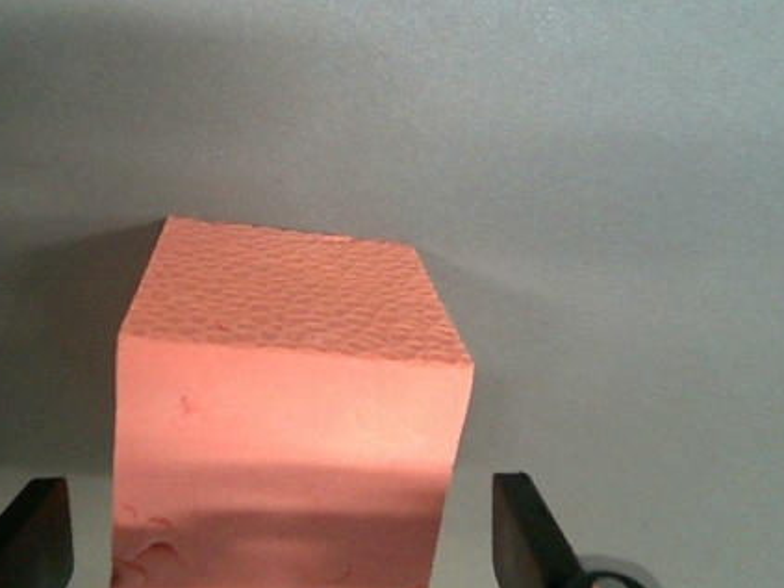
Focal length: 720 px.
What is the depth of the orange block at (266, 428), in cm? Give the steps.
Real size ≈ 5.7 cm
Edge pixels: (117, 421), (458, 438)
Size in pixels = √((458 - 117)² + (438 - 421)²) = 341 px
Distance = focal length × real size / size in pixels = 720 × 5.7 / 341 = 12.0 cm
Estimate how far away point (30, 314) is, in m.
0.171
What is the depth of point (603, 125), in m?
0.169
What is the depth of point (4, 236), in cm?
16.5
